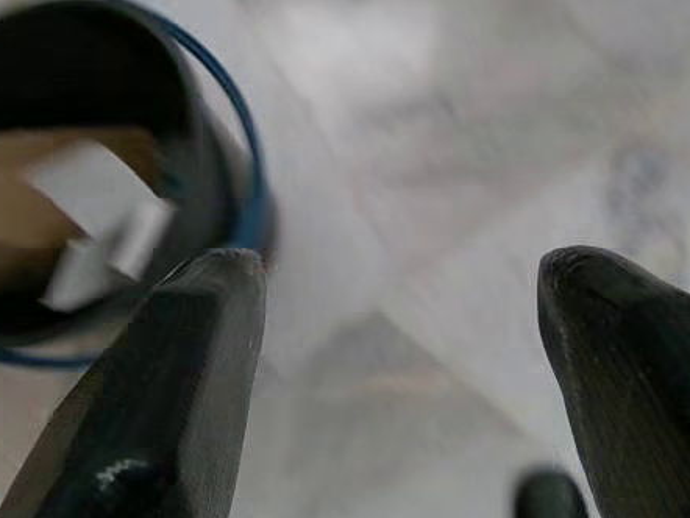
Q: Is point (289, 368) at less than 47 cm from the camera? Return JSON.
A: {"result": false}
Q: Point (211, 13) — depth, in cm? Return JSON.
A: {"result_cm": 86.4}
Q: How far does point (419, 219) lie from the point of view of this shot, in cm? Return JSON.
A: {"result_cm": 73.8}
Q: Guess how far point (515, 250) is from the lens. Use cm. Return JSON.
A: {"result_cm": 70.3}
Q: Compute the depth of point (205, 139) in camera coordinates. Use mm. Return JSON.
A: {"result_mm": 523}
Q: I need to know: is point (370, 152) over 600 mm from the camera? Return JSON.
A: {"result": true}
